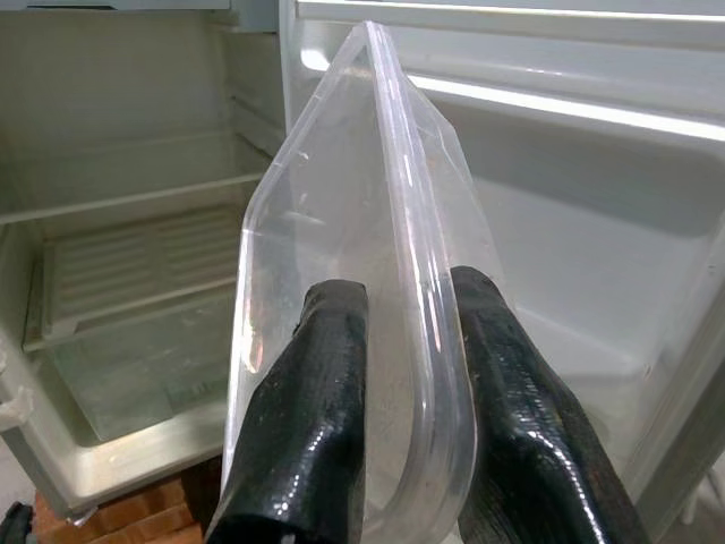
What is the true 3D distance from the point at (270, 228) to the point at (245, 104)?
A) 116.5 centimeters B) 81.7 centimeters C) 166.0 centimeters D) 57.4 centimeters
=> D
I want the one farther from the camera, the point at (656, 25) or the point at (187, 333).
A) the point at (656, 25) B) the point at (187, 333)
=> B
How far does the camera sit from the point at (696, 117)?
A) 30.8 centimeters B) 44.4 centimeters C) 21.4 centimeters
=> C
